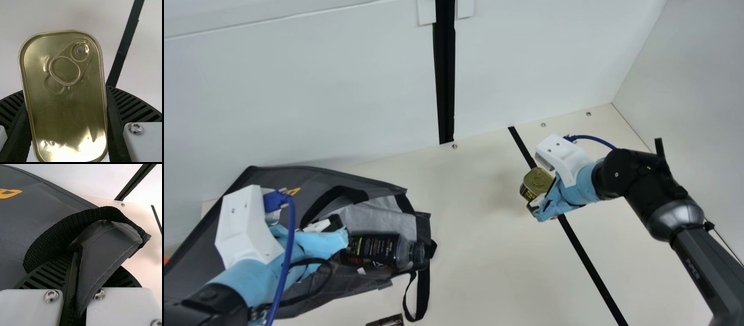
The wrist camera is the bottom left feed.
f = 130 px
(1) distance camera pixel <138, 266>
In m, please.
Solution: Around 0.407 meters.
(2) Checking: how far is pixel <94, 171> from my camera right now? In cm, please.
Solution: Around 35.8 centimeters.
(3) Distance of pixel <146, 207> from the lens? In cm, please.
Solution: Around 51.9 centimeters.
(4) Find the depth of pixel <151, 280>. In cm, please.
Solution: Around 40.3 centimeters.
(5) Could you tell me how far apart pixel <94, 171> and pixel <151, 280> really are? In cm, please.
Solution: Around 37.0 centimeters.
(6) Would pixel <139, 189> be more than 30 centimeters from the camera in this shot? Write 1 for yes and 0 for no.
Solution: 1
